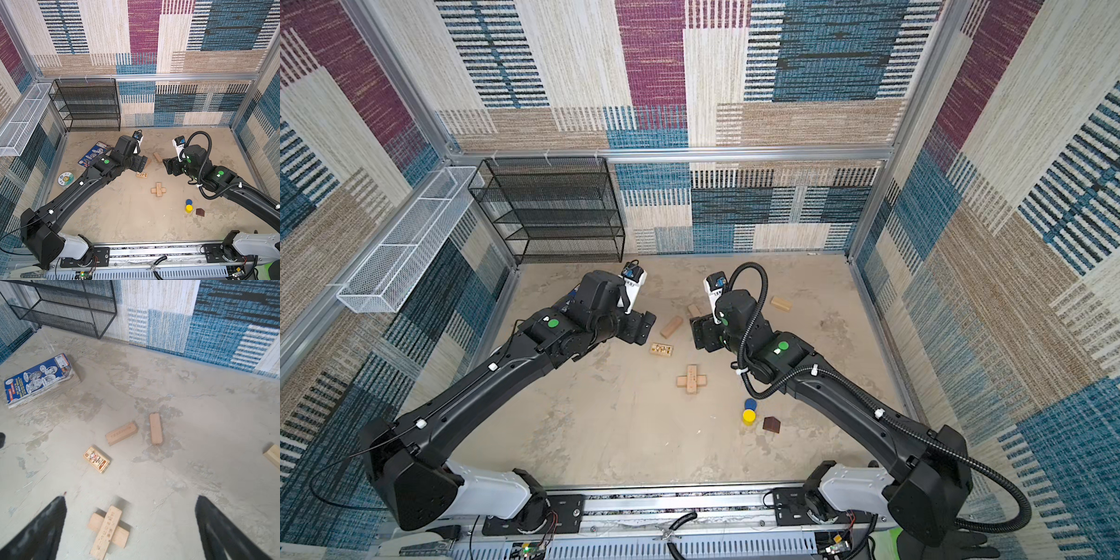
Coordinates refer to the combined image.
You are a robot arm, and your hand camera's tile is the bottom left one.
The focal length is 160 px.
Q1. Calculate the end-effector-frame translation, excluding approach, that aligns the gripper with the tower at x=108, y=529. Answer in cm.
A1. left 3.7 cm / down 19.6 cm

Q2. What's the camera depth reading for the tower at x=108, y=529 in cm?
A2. about 27.1 cm

